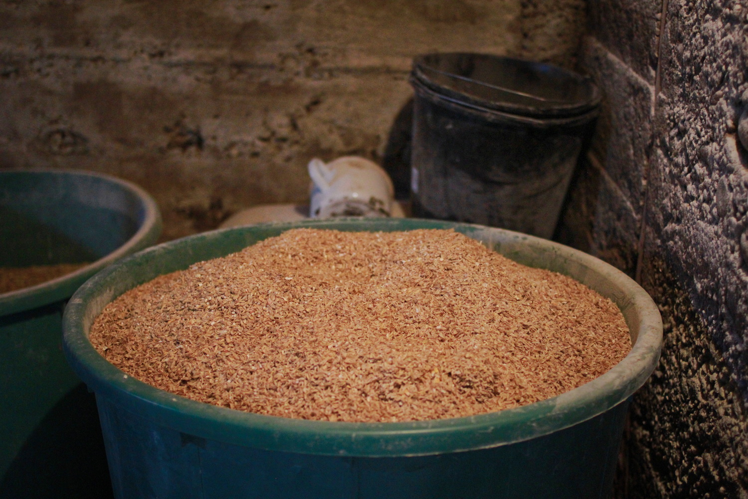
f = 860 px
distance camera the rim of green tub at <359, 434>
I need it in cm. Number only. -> 79
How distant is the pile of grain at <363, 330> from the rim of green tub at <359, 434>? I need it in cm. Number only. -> 15
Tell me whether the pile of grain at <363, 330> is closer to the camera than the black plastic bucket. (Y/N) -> Y
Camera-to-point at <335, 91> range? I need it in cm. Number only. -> 166
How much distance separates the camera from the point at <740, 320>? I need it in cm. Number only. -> 90
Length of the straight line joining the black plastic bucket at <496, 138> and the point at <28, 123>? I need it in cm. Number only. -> 92
